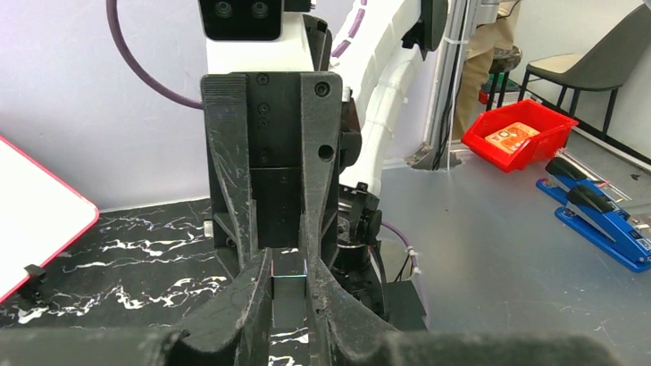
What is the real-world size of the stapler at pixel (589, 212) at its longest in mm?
224 millimeters
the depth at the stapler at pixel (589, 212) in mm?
600 millimeters
